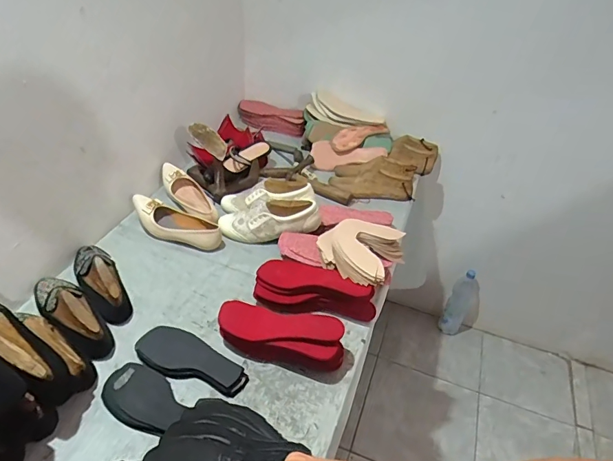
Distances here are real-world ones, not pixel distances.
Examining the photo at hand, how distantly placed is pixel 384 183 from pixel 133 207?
26.36 inches

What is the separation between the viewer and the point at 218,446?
64.4cm

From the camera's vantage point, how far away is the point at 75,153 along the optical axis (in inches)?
35.61

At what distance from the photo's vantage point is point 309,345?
776 mm

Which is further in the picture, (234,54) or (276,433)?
(234,54)

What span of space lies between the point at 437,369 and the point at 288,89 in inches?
45.46

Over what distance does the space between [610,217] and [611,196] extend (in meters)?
0.087

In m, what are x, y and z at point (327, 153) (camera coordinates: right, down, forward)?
(0.062, -0.233, 1.309)

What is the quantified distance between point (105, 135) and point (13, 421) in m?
0.596

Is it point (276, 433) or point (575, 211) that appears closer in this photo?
point (276, 433)

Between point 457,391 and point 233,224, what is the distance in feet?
3.478

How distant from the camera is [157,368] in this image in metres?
0.785

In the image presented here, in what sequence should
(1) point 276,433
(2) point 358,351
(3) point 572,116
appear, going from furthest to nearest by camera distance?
(3) point 572,116
(2) point 358,351
(1) point 276,433

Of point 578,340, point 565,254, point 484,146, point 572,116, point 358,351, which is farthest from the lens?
point 578,340

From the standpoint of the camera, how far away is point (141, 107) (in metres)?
1.052

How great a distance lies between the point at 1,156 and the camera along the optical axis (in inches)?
29.81

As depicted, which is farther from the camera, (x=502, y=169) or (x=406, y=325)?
(x=406, y=325)

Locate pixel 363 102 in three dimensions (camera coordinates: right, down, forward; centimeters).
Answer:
(19.6, -43.8, 148.1)

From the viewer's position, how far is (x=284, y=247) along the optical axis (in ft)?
3.198

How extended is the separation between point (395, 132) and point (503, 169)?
445 mm

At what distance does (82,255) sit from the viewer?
955mm

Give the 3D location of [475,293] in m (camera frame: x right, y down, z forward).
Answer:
(0.627, 0.232, 1.599)

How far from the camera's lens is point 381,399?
4.881 ft
